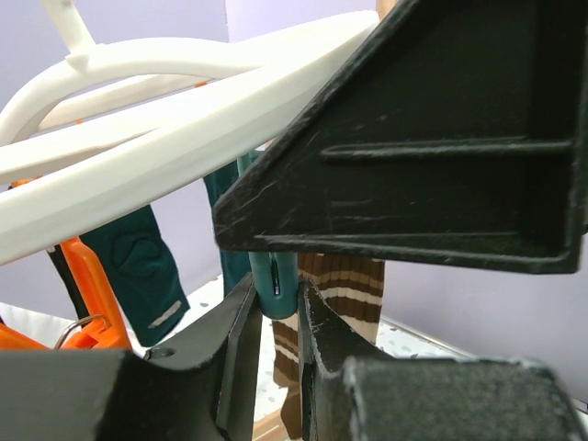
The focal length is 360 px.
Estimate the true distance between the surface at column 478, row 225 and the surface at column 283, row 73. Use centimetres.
6.0 cm.

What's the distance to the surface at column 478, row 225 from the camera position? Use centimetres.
7.7 cm.

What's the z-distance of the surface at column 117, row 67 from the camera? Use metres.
0.208 m.

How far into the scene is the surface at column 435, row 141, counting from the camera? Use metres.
0.075 m.

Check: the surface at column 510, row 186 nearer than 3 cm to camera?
Nope.

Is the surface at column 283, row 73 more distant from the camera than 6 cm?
Yep.

